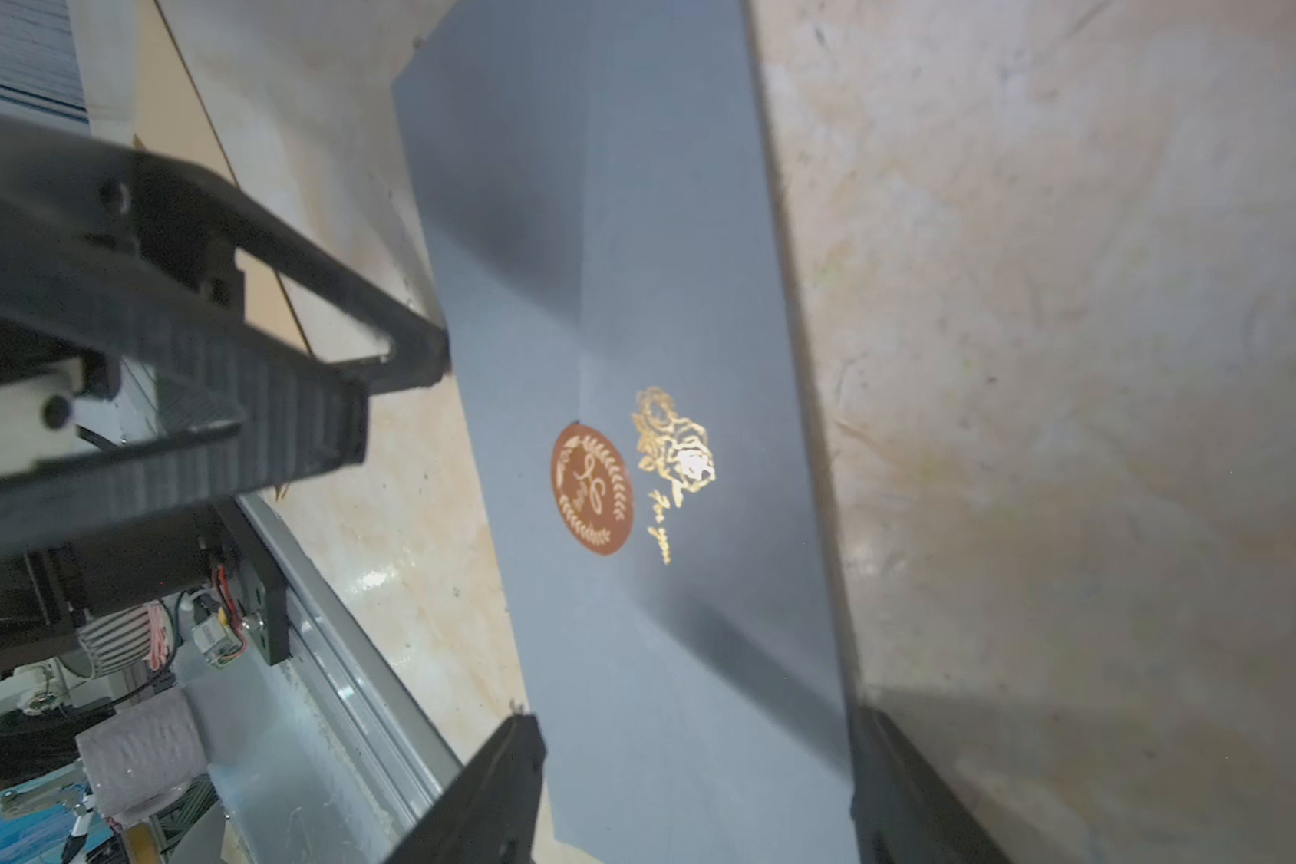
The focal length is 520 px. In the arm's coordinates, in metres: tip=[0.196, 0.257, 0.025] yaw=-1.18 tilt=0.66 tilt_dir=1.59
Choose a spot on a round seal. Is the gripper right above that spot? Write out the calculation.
Round seal: pixel (588, 472)
Where the gripper would land: (744, 679)
Error right in the picture ~ -0.044 m
Error up in the picture ~ 0.033 m
Picture right, in the arm's axes = (cos(yaw), sin(yaw)) = (cos(-1.18), sin(-1.18)) = (0.381, -0.925)
Picture up, in the arm's axes = (-sin(yaw), cos(yaw)) = (0.925, 0.381)
Move = error right * picture right + error up * picture up = -0.044 * (0.381, -0.925) + 0.033 * (0.925, 0.381) = (0.014, 0.053) m
Target = tip + move = (0.196, 0.257) + (0.014, 0.053) = (0.210, 0.310) m
Distance to move = sqrt(0.014**2 + 0.053**2) = 0.055 m
Lined up (within 0.02 m)? 0.055 >= 0.02, so no
